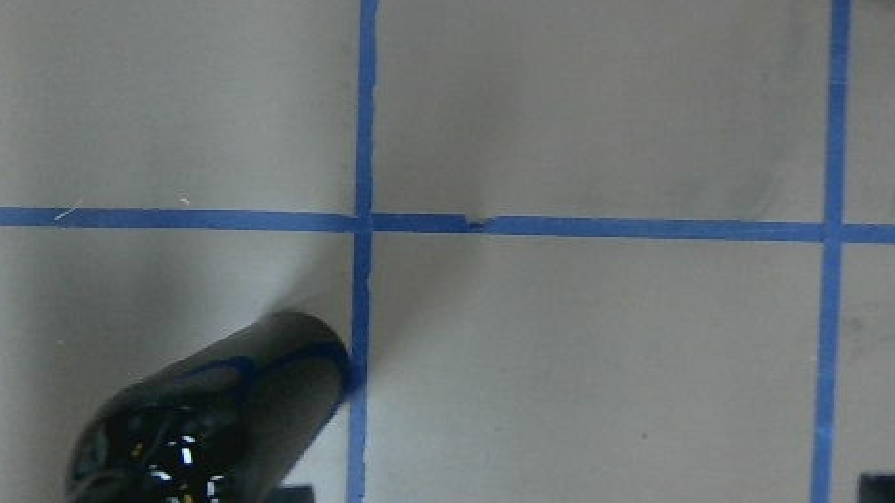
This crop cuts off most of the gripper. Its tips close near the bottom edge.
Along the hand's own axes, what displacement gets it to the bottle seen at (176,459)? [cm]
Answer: left by 12.9 cm, down by 5.4 cm, forward by 14.1 cm
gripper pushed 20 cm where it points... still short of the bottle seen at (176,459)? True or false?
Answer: false
